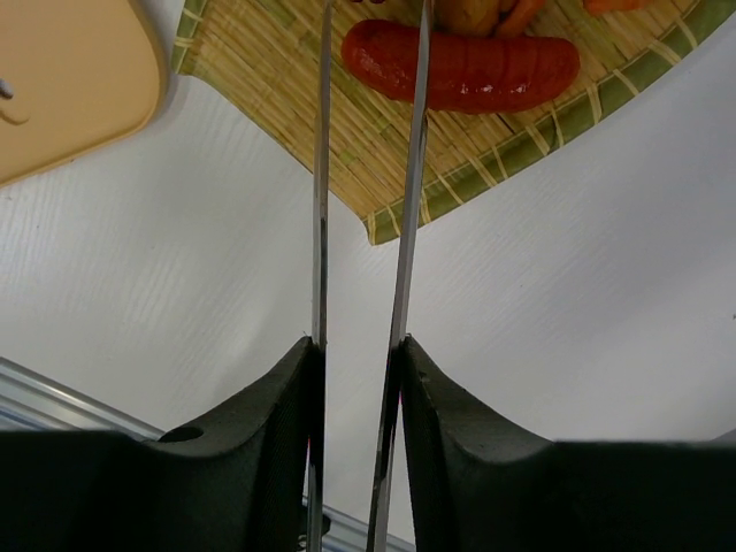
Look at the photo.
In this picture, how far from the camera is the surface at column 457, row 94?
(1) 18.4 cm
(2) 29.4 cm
1
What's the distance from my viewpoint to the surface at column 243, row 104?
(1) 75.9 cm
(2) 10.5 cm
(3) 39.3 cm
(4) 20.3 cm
4
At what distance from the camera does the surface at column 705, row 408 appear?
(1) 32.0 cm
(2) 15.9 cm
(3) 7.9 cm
1
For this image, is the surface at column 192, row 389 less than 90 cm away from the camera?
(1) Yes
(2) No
1
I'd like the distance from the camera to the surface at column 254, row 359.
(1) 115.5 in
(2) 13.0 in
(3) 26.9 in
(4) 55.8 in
2
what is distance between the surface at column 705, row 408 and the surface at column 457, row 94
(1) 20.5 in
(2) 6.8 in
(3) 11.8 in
3
